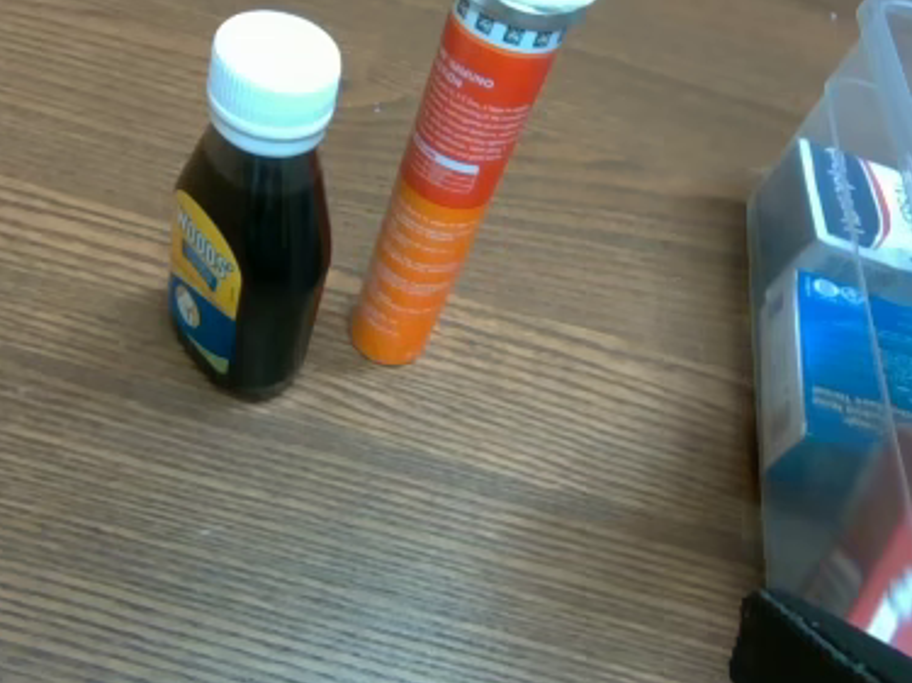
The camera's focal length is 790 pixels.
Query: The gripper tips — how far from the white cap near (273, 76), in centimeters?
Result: The distance separating the white cap near (273, 76) from the fingertips is 12 centimeters.
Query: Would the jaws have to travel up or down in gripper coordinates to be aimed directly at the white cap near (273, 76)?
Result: For pointing at the white cap near (273, 76), the required vertical shift in the gripper frame is up.
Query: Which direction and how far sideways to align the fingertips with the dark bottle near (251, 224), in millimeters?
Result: Laterally, the dark bottle near (251, 224) lies away from the gripper tips by 25 millimeters to the left.
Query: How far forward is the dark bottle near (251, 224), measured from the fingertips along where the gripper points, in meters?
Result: To be level with the dark bottle near (251, 224), the gripper must still advance 0.12 meters.
